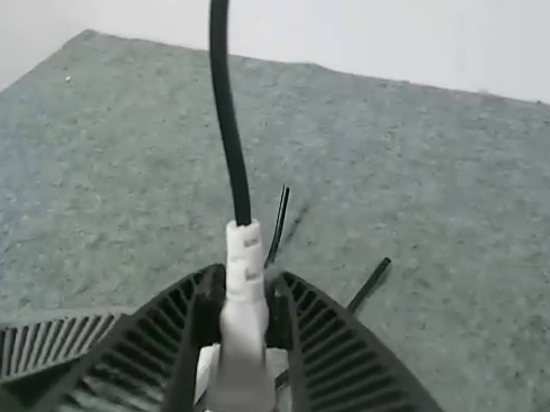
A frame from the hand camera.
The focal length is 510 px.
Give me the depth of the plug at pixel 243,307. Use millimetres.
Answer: Approximately 117 millimetres
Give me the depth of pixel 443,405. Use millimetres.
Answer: Approximately 299 millimetres
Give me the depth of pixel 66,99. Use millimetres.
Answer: Approximately 600 millimetres
